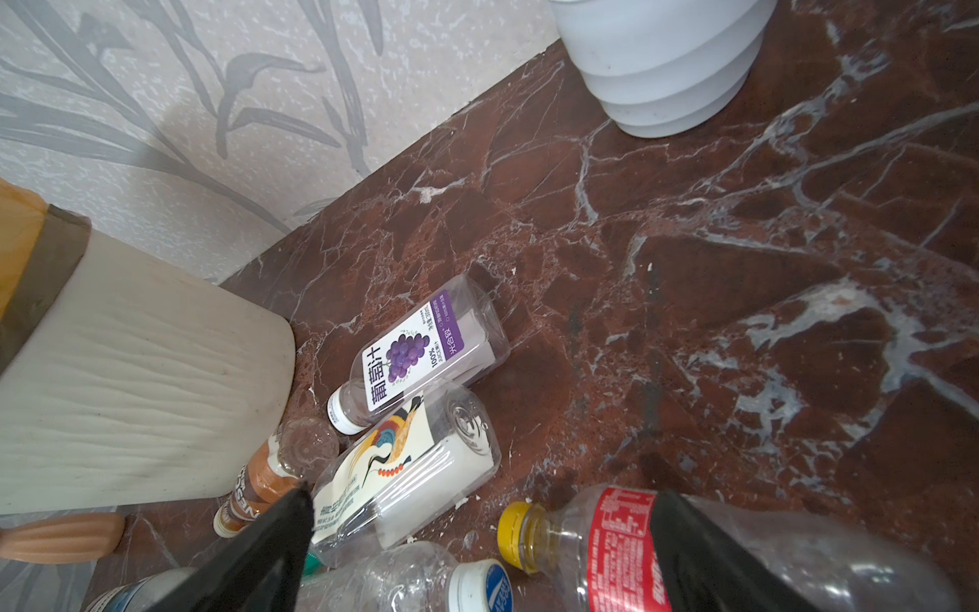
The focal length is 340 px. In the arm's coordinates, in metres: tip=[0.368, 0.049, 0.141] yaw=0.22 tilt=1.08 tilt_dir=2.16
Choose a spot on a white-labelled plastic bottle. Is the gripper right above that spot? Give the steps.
White-labelled plastic bottle: pixel (413, 579)
Spot straight below the gripper: (576, 506)
Offset right in the image: about -0.095 m
Offset up in the image: about -0.032 m
Image right, in the arm's axes = (cos(yaw), sin(yaw)) = (cos(0.22), sin(0.22)) = (0.976, 0.218)
Image up, in the arm's axes = (-sin(yaw), cos(yaw)) = (-0.218, 0.976)
Move = offset right * image right + offset up * image up = -0.095 * (0.976, 0.218) + (-0.032) * (-0.218, 0.976) = (-0.086, -0.052) m
Goal = tip + move = (0.368, 0.049) + (-0.086, -0.052) = (0.282, -0.003) m
Length of the move = sqrt((-0.086)^2 + (-0.052)^2) = 0.100 m
Lined up (within 0.02 m)? 0.100 >= 0.02, so no
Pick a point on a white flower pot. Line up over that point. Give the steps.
White flower pot: pixel (661, 56)
Spot straight below the gripper: (576, 506)
Offset right in the image: about 0.089 m
Offset up in the image: about 0.201 m
Image right, in the arm's axes = (cos(yaw), sin(yaw)) = (cos(0.22), sin(0.22)) = (0.976, 0.218)
Image up, in the arm's axes = (-sin(yaw), cos(yaw)) = (-0.218, 0.976)
Move = offset right * image right + offset up * image up = 0.089 * (0.976, 0.218) + 0.201 * (-0.218, 0.976) = (0.043, 0.216) m
Goal = tip + move = (0.368, 0.049) + (0.043, 0.216) = (0.411, 0.265) m
Length of the move = sqrt(0.043^2 + 0.216^2) = 0.220 m
Lined up already (within 0.02 m)? 0.220 >= 0.02, so no
